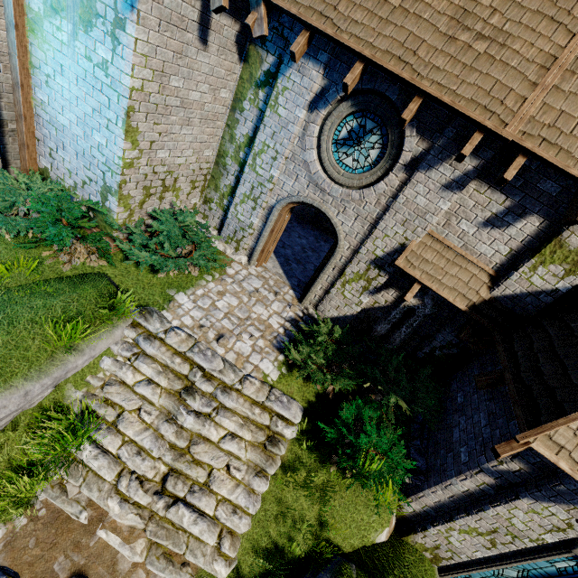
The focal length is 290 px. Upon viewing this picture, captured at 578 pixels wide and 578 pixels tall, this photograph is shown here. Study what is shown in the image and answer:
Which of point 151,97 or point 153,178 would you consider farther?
point 153,178

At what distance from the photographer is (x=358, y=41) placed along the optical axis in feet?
18.2

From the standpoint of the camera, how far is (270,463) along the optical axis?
614 centimetres

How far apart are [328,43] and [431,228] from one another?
14.7ft

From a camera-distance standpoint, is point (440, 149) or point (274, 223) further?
point (274, 223)

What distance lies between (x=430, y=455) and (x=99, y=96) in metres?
10.2

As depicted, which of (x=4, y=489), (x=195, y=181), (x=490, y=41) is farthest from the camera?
(x=195, y=181)

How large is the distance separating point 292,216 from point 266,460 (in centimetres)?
1022

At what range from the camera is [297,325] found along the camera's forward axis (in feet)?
27.2

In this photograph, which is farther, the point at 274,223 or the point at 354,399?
the point at 274,223

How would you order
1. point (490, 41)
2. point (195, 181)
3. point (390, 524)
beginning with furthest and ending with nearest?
point (195, 181)
point (390, 524)
point (490, 41)

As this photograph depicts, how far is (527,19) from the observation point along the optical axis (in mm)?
5152

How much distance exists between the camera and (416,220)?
657 cm

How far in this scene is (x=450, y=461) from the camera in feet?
19.2

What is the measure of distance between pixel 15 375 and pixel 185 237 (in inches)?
181

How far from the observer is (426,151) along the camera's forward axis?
239 inches

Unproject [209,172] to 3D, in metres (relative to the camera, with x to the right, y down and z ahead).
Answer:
(-2.36, -3.50, 8.64)

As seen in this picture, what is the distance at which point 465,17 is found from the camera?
5305mm

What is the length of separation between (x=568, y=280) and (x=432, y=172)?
3.47 meters

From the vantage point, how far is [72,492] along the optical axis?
17.6 ft

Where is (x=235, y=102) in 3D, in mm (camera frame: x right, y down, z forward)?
(-1397, -4850, 7516)

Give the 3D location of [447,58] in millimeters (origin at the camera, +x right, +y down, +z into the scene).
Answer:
(2920, -4251, 5324)

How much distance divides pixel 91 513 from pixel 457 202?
9.47m
